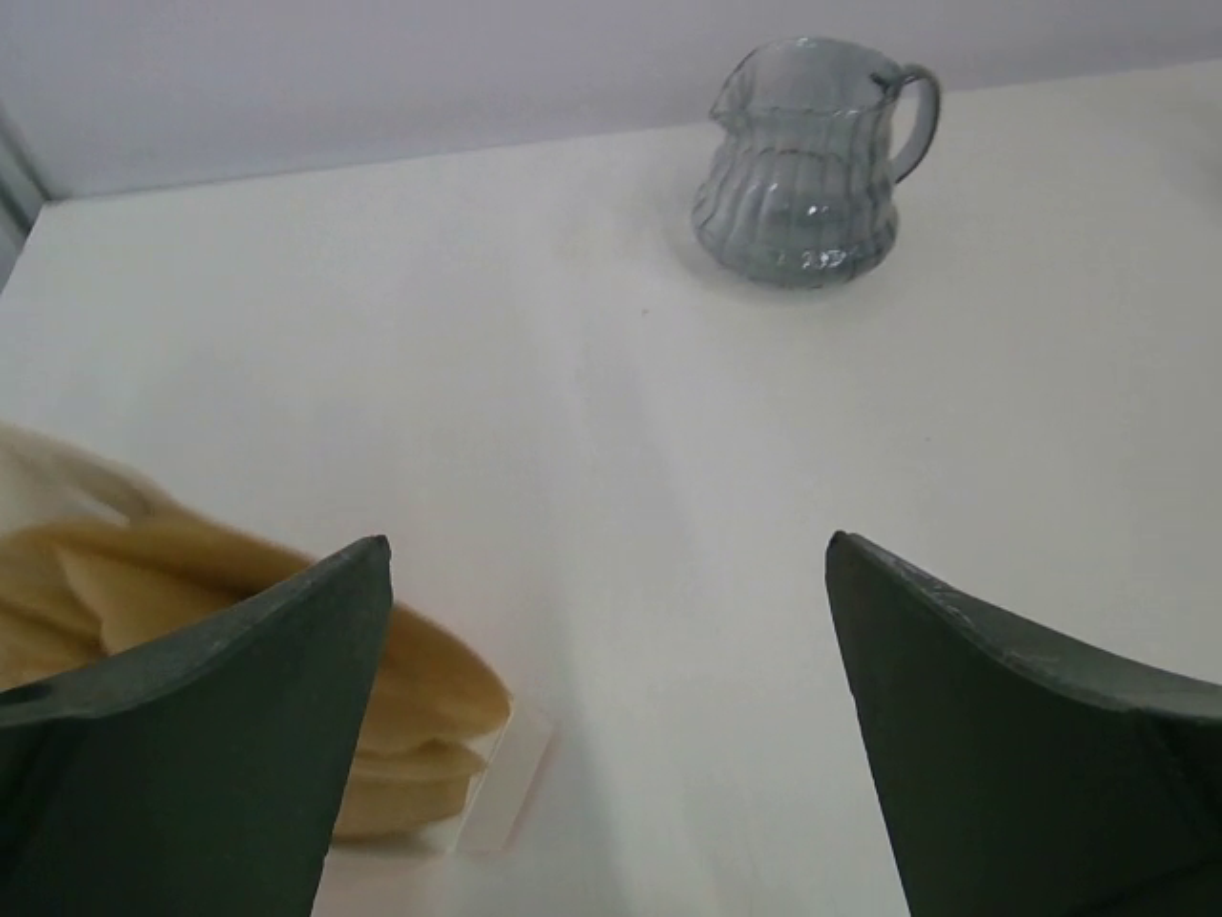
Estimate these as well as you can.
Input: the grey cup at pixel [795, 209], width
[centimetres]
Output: 8.8 cm
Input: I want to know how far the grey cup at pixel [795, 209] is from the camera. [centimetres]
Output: 35.7 cm
